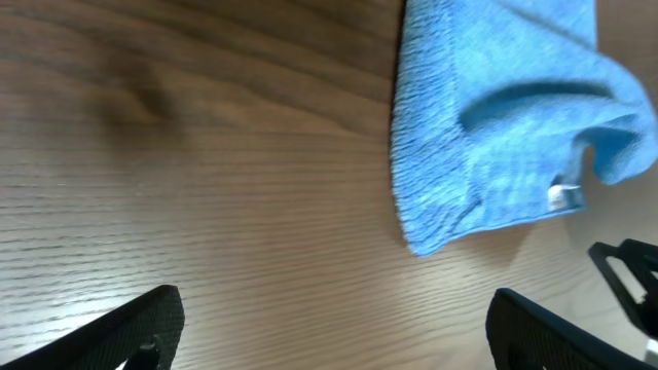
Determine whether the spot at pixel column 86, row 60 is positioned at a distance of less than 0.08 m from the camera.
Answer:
nope
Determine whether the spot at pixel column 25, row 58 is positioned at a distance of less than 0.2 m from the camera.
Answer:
yep
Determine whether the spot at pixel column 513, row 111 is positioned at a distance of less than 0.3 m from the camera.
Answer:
yep
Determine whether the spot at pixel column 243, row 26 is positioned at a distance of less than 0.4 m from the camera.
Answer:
yep
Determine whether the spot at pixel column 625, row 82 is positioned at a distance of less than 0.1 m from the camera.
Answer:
nope
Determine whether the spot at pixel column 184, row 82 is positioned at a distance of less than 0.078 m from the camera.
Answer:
nope
